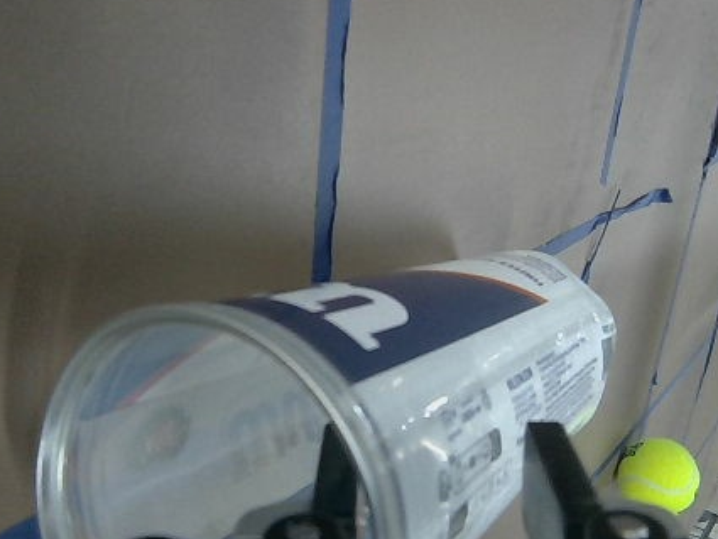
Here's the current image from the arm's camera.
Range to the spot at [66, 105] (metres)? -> 0.158m, roughly.
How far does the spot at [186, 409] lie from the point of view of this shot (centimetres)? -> 19.0cm or so.
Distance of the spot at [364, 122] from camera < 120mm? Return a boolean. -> false
